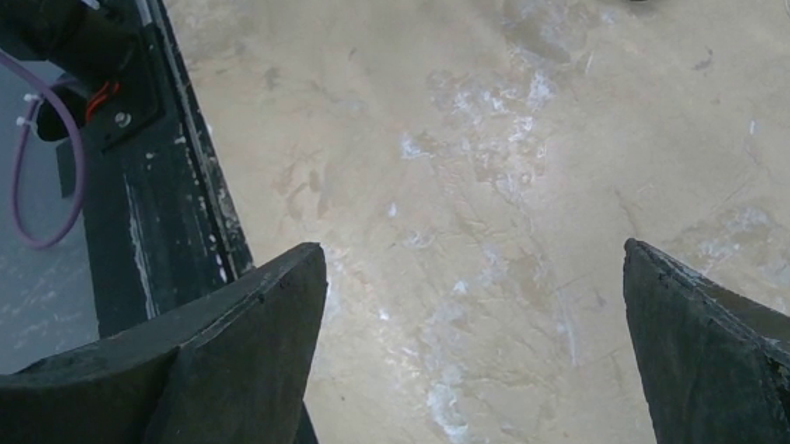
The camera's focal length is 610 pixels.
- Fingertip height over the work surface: 0.219 m
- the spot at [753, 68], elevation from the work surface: 0.000 m
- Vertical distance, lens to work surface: 0.354 m
